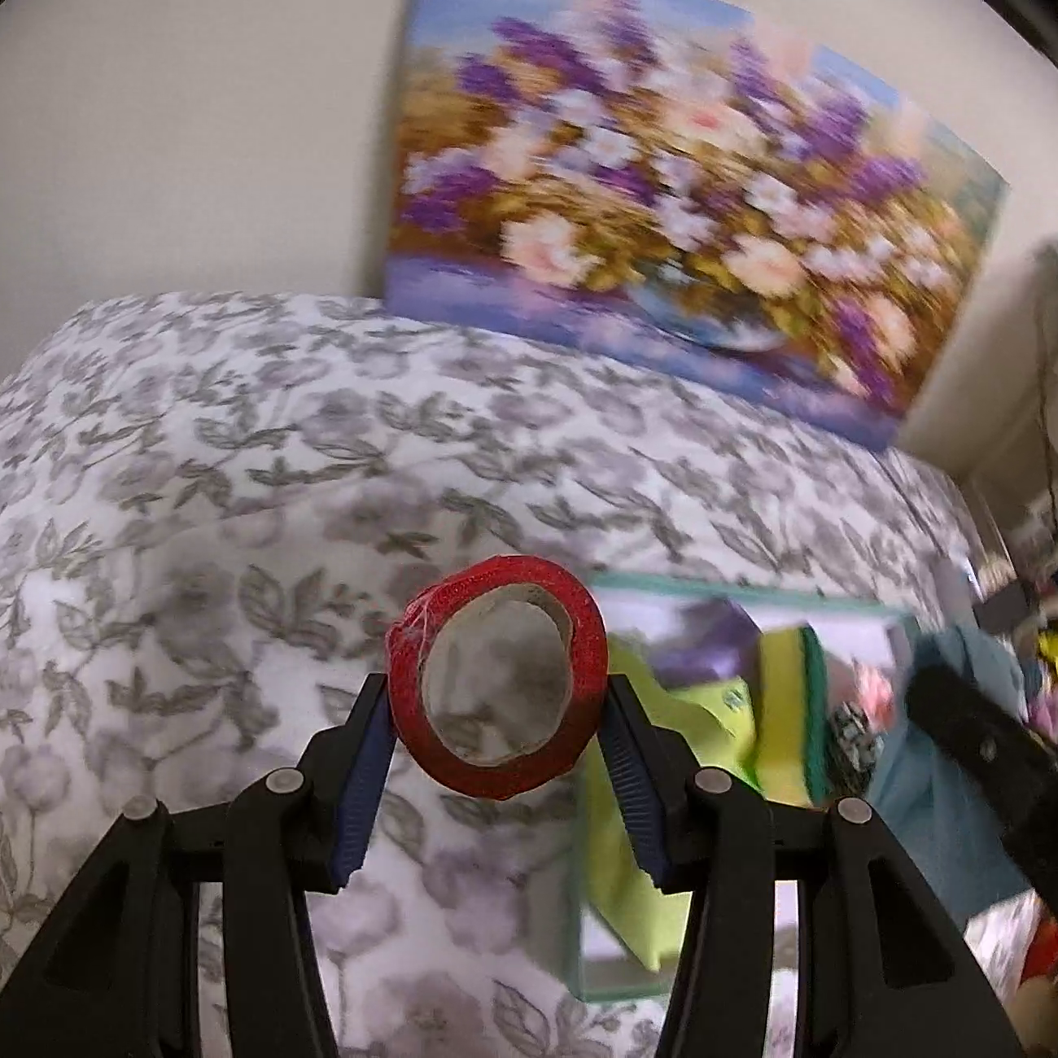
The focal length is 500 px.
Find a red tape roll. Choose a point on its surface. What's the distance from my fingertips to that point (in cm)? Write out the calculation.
Where the fingertips would meet: pixel (491, 689), depth ≈ 13.1 cm
Red tape roll: pixel (411, 637), depth ≈ 11.3 cm
Forward = object depth − fingertip depth = 11.3 − 13.1 = -1.8 cm
Right of the fingertips ≈ -1.8 cm
Down from the fingertips ≈ -1.7 cm
Total distance = √(forward² + right² + down²) = √((-1.8)² + (-1.8)² + (-1.7)²) = 3.1 cm
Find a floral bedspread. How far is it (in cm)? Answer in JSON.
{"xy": [153, 570], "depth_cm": 27.7}
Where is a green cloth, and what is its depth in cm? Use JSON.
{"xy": [714, 744], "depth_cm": 19.4}
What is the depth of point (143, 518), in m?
0.301
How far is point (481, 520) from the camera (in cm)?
33.4
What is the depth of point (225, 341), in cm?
42.4
